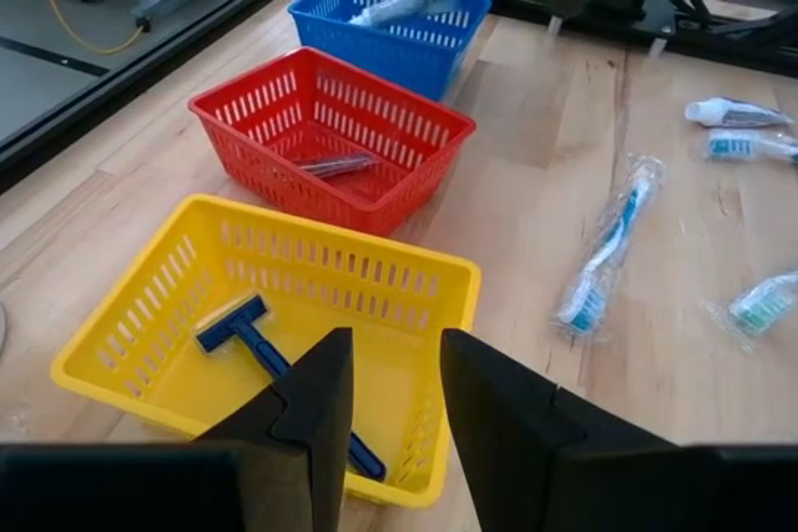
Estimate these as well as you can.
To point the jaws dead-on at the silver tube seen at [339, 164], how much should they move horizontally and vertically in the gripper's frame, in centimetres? Left 2.3 cm / up 1.0 cm.
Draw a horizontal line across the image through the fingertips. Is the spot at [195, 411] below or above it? Below.
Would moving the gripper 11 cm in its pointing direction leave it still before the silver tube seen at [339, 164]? Yes.
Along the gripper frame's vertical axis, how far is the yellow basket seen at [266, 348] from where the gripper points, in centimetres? Down 6.1 cm.
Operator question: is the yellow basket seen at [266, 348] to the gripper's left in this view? Yes.
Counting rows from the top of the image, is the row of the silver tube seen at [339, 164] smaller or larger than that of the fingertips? Smaller.
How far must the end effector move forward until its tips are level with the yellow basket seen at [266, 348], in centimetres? 11.2 cm.
